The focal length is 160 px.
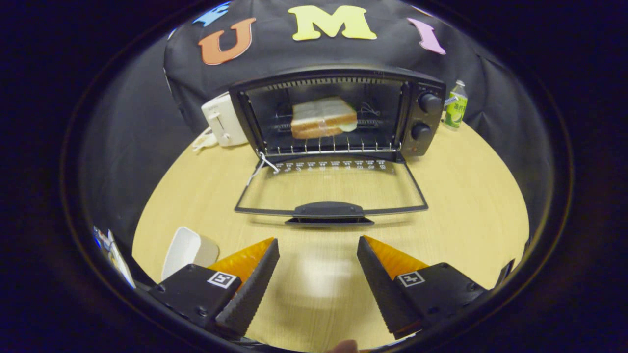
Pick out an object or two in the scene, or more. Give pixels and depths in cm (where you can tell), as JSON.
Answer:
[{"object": "toaster oven", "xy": [338, 113], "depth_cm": 22.9}, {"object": "tabletop", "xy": [466, 196]}, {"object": "wire rack", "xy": [328, 145]}]

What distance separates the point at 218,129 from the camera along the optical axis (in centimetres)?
32.7

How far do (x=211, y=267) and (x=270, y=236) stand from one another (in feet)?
0.40

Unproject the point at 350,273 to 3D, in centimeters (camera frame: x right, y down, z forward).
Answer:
(3.6, 12.4, 14.6)

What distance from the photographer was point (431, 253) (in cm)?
14.0

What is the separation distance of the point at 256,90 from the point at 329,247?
0.884ft

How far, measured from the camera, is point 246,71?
475 mm

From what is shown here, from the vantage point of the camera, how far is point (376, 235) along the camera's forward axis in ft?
0.59

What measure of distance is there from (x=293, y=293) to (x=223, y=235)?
0.14m

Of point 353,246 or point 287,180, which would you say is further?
point 287,180

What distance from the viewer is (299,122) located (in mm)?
230

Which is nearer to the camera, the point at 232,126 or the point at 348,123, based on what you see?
the point at 348,123

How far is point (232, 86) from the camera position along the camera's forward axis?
0.17m

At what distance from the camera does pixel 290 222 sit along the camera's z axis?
190 millimetres

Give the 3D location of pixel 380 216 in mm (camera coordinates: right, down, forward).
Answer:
(84, 59, 197)

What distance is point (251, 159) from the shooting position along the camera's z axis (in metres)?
0.34

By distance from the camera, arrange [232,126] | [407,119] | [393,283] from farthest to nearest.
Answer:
[232,126] → [407,119] → [393,283]

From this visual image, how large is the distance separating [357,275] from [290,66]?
760 millimetres
